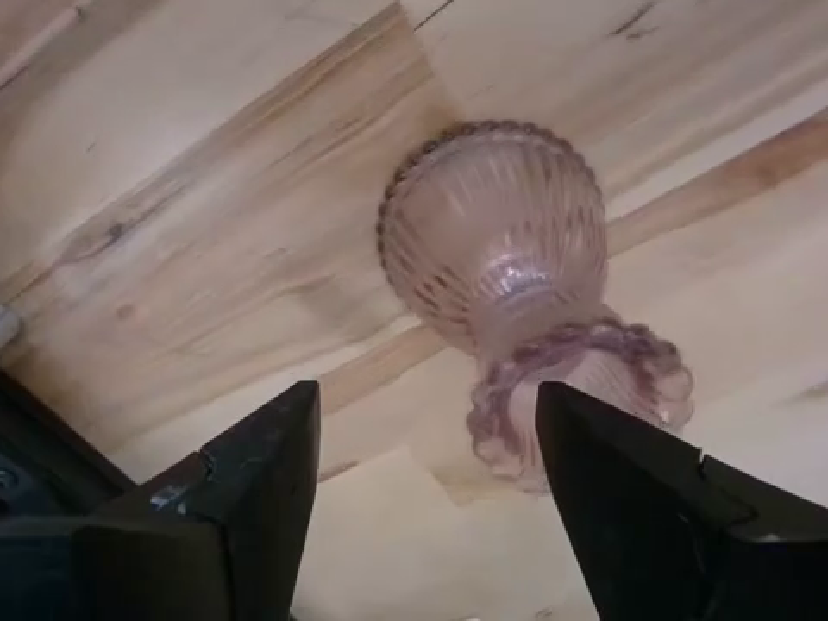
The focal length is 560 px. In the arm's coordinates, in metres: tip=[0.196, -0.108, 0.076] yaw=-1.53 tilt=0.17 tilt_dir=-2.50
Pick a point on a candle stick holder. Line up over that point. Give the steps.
Candle stick holder: at (520, 276)
Spot straight below the gripper: (386, 266)
Gap right in the image ≈ 0.029 m
Gap up in the image ≈ 0.011 m
Image right, in the arm's axes = (cos(yaw), sin(yaw)) = (cos(-1.53), sin(-1.53)) = (0.041, -0.999)
Image up, in the arm's axes = (-sin(yaw), cos(yaw)) = (0.999, 0.041)
Move = gap right · image right + gap up · image up = 0.029 · (0.041, -0.999) + 0.011 · (0.999, 0.041) = (0.012, -0.029) m
Target = tip + move = (0.196, -0.108) + (0.012, -0.029) = (0.208, -0.137) m
Distance to move = √(0.012² + (-0.029)²) = 0.031 m
Lined up to begin with (within 0.02 m)? 0.031 ≥ 0.02, so no
